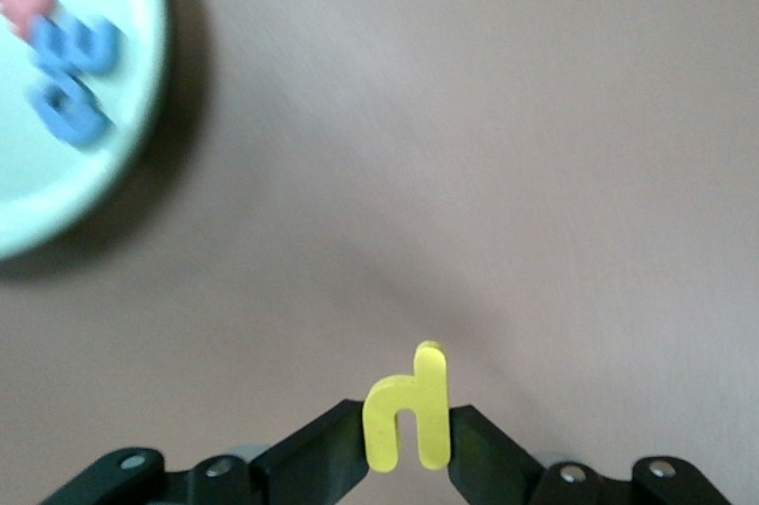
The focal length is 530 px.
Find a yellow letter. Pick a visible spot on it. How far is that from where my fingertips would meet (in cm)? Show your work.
Where the fingertips would meet: at (410, 436), depth ~ 16.4 cm
Yellow letter: at (422, 393), depth ~ 14.0 cm
Ahead = object depth - fingertip depth = 14.0 - 16.4 = -2.4 cm
Right of the fingertips ~ 0.5 cm
Down from the fingertips ~ -2.1 cm
Straight-line distance = sqrt(ahead**2 + right**2 + down**2) = sqrt((-2.4)**2 + 0.5**2 + (-2.1)**2) = 3.2 cm
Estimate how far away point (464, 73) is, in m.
0.229
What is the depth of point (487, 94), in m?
0.228
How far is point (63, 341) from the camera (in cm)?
24.6
